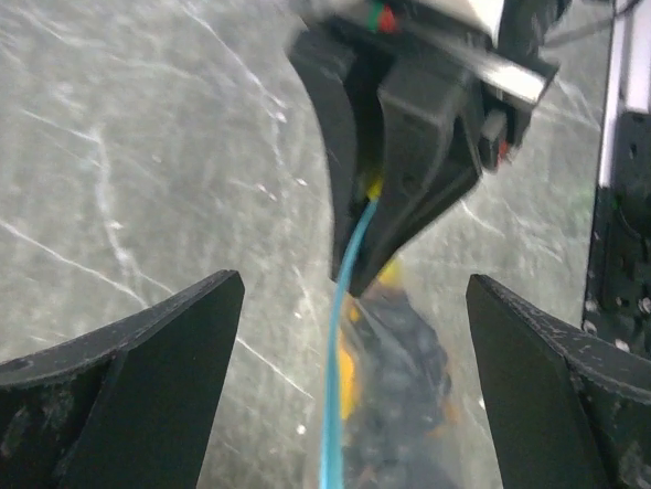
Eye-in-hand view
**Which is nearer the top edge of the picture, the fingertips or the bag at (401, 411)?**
the fingertips

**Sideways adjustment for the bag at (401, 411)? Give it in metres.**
right by 0.023

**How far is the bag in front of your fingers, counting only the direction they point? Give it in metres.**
0.010

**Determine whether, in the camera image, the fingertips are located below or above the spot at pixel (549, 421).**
above

